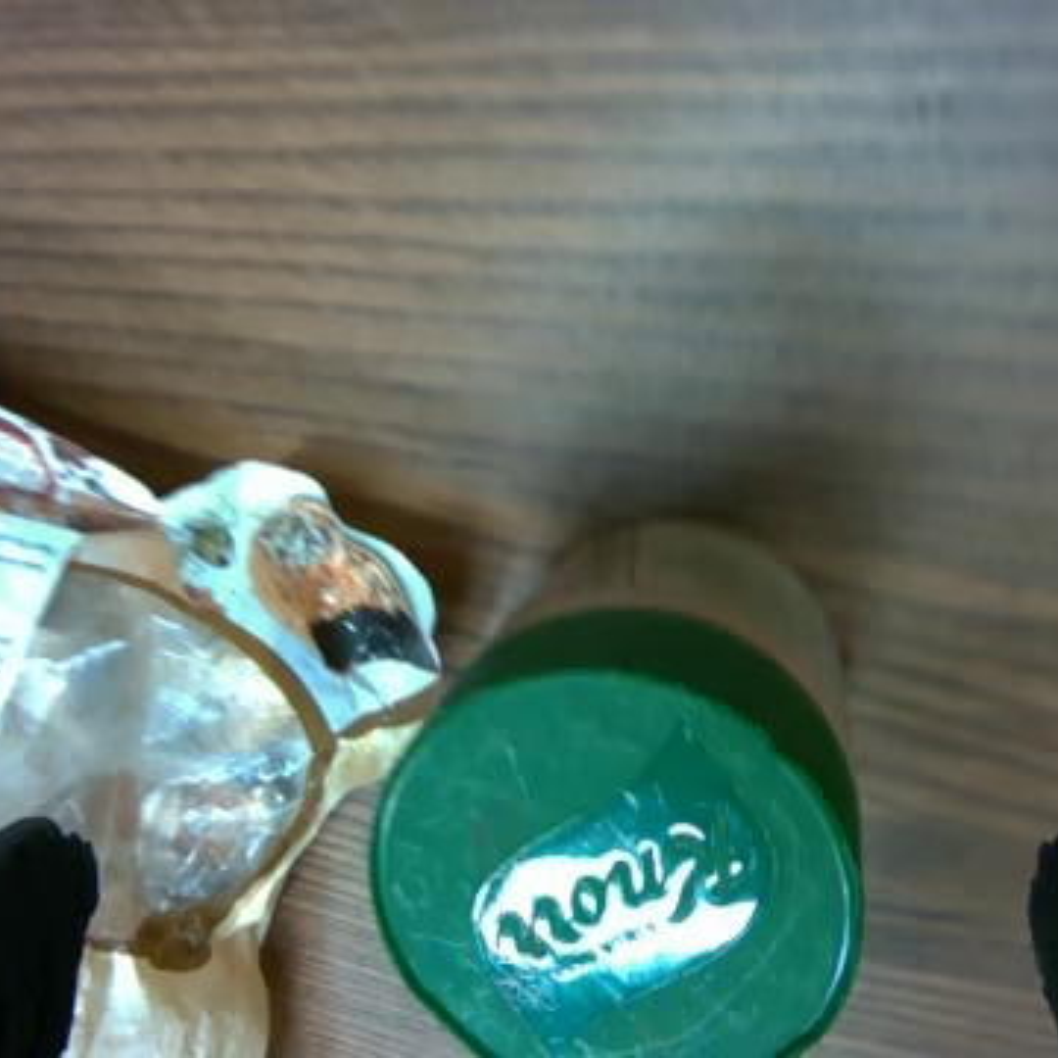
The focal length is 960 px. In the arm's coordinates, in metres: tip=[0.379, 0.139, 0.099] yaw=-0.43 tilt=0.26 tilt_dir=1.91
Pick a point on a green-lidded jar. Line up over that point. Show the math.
Green-lidded jar: at (618, 847)
Where the gripper would land: (612, 768)
Gap right in the picture: about 0.001 m
Gap up in the picture: about -0.011 m
Picture right, in the arm's axes = (cos(yaw), sin(yaw)) = (cos(-0.43), sin(-0.43)) = (0.909, -0.417)
Picture up, in the arm's axes = (-sin(yaw), cos(yaw)) = (0.417, 0.909)
Move = gap right * picture right + gap up * picture up = 0.001 * (0.909, -0.417) + (-0.011) * (0.417, 0.909) = (-0.004, -0.010) m
New position = tip + move = (0.379, 0.139) + (-0.004, -0.010) = (0.375, 0.129) m
Distance to move = sqrt((-0.004)^2 + (-0.010)^2) = 0.011 m
Lined up before moving (within 0.02 m)? 0.011 < 0.02, so yes
